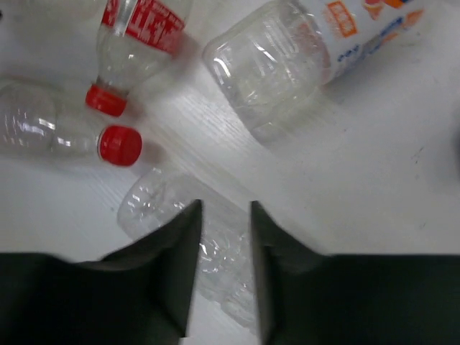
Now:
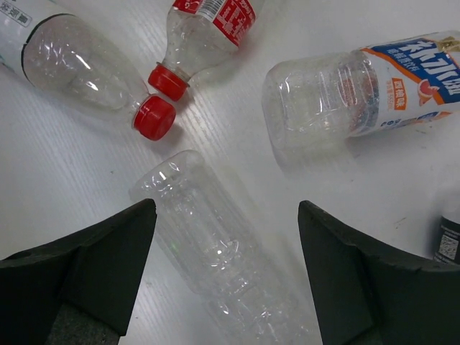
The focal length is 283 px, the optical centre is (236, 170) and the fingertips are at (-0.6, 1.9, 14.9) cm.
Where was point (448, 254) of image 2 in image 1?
out of view
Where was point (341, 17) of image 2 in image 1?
out of view
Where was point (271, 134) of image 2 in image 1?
[241, 115]
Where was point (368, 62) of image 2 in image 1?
[294, 0]
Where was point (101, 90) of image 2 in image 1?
[72, 142]
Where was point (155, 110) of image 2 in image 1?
[113, 139]
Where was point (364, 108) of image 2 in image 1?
[309, 51]
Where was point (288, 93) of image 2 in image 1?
[226, 71]
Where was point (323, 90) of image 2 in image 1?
[258, 51]
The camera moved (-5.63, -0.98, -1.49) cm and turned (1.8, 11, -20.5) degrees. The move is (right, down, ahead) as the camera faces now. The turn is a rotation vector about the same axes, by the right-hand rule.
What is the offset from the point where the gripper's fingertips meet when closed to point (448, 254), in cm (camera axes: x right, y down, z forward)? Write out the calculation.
Match in image 1: out of view, so can't triangulate
Depth by eye ≈ 21.6 cm
Right of the camera ≈ 16.4 cm
Down from the camera ≈ 6.5 cm
Offset = (right, down, depth) - fingertips = (16.4, 6.5, 21.6) - (-0.6, 1.9, 14.9) = (17.0, 4.6, 6.7) cm
Would closing now pinch that exact spot? no
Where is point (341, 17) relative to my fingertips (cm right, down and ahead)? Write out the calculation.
Match in image 1: out of view, so can't triangulate
Depth by eye ≈ 26.5 cm
Right of the camera ≈ 9.9 cm
Down from the camera ≈ -14.5 cm
Offset = (right, down, depth) - fingertips = (9.9, -14.5, 26.5) - (-0.6, 1.9, 14.9) = (10.5, -16.4, 11.6) cm
Would closing now pinch that exact spot? no
